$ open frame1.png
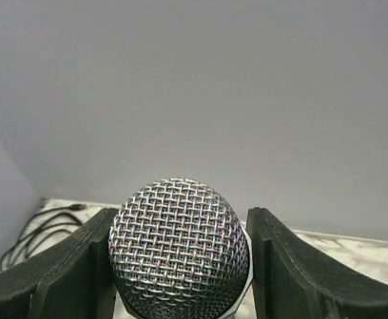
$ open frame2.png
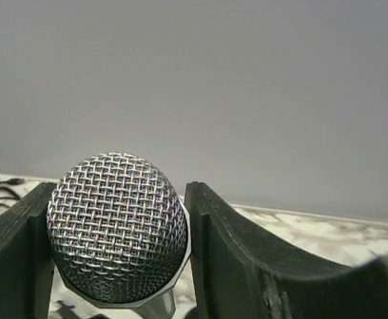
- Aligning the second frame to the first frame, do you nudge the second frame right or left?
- Right
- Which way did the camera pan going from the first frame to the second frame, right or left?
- Right
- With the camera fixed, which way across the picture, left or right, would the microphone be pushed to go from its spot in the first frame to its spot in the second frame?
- Left
